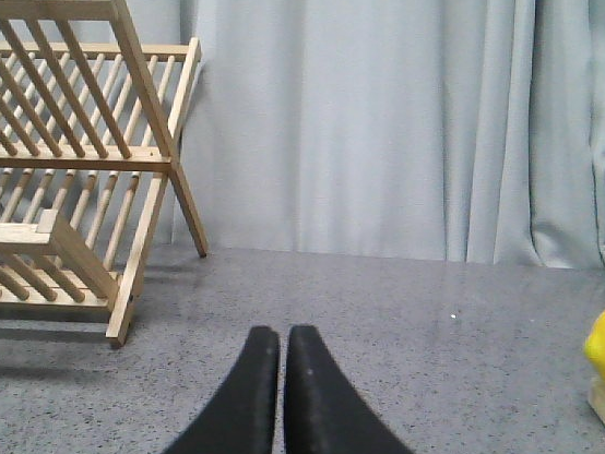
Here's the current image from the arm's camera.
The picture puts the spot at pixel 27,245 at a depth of 33.0 cm.
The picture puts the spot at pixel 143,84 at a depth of 42.7 cm.
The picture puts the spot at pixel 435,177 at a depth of 69.4 cm.
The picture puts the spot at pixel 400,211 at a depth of 70.4 cm.
